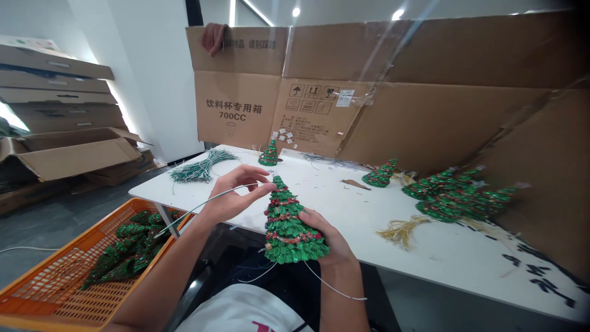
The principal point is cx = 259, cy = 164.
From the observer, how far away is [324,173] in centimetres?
70.8

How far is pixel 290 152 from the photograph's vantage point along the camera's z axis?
0.916 meters

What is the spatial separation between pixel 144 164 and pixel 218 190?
1820 millimetres

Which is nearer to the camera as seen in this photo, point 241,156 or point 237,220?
point 237,220

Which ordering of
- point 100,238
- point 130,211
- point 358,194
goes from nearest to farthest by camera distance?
point 358,194 → point 100,238 → point 130,211

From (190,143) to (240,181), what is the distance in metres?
1.840

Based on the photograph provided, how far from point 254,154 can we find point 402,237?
697 millimetres

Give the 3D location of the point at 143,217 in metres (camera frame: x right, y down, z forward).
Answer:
(-0.744, 0.449, 0.924)

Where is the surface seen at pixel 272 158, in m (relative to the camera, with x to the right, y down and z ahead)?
(0.059, -0.044, 0.705)

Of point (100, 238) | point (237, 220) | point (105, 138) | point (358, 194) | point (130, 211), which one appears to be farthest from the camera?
point (105, 138)

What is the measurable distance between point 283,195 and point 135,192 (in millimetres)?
482

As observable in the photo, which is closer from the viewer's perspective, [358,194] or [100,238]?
[358,194]

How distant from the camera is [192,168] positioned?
1.856 ft

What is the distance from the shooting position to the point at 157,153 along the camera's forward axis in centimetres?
181.4

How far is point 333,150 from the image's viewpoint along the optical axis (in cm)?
73.3

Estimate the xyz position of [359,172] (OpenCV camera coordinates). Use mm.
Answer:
(529, 55, 768)

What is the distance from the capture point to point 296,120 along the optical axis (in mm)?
736

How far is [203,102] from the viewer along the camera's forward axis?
81.3 cm

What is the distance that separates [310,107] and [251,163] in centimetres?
45.5

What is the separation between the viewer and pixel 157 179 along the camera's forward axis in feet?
1.721

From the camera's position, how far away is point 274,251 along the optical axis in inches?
8.22

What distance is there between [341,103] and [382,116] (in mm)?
183
